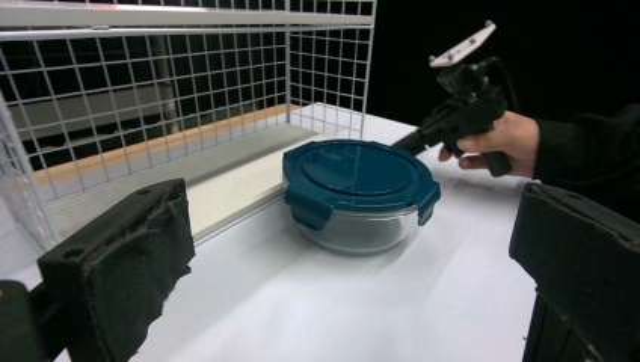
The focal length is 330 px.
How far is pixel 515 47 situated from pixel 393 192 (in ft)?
1.932

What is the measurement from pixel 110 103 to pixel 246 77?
10.06 inches

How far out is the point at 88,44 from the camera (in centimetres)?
38.9

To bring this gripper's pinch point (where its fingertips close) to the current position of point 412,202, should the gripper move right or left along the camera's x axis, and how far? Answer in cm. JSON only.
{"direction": "right", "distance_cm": 7.3}

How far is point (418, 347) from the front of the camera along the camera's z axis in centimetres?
23.2

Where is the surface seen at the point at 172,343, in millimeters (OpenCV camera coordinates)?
(-102, 112, 225)

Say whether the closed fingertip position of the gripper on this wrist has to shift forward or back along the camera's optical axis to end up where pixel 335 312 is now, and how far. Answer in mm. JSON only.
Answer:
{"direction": "forward", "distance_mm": 142}

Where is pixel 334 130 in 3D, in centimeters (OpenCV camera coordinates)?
(2.6, -9.4, 60.9)

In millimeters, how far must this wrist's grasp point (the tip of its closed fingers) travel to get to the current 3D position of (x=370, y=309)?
176

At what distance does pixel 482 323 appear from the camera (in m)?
0.253

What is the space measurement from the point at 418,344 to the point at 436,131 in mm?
231

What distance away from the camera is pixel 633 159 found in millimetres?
336

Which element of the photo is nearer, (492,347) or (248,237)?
(492,347)

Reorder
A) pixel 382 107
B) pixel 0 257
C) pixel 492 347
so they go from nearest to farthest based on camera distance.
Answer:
pixel 492 347 → pixel 0 257 → pixel 382 107

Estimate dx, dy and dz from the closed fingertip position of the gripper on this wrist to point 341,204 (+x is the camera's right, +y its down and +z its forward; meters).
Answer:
(0.009, 0.012, 0.165)

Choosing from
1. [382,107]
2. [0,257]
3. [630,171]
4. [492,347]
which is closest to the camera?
[492,347]

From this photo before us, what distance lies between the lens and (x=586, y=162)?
14.00 inches

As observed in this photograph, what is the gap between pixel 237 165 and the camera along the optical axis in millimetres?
437

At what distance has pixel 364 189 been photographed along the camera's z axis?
0.299 metres

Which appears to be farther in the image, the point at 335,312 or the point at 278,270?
the point at 278,270

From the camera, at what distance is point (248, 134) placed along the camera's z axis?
53.6 centimetres

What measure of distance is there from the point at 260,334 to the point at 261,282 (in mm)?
50

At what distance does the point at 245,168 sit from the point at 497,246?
12.11 inches

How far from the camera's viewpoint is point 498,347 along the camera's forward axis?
0.234m

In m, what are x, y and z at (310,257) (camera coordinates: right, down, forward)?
(-0.009, 0.071, 0.309)

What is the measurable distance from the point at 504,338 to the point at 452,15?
0.704 meters

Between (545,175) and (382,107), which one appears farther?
(382,107)
